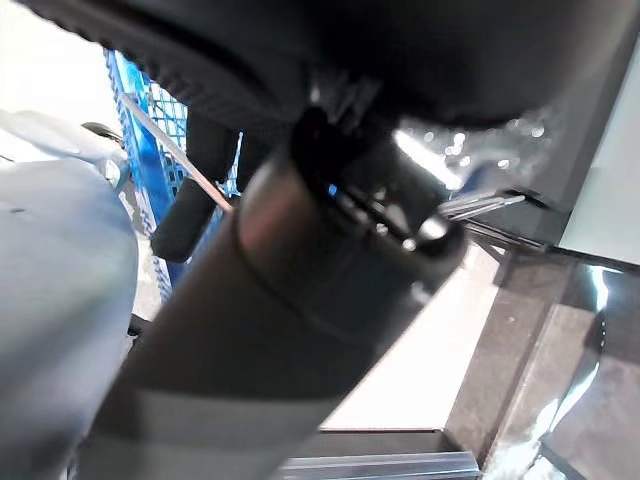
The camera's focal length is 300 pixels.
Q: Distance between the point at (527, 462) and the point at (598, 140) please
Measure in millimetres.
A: 760 mm
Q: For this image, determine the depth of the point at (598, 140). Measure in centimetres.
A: 54.7 cm
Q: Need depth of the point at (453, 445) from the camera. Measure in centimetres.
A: 77.2 cm
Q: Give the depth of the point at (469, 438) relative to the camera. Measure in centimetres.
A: 75.0 cm
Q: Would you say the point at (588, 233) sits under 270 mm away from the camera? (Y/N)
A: N
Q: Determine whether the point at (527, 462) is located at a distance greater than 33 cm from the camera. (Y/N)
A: Y
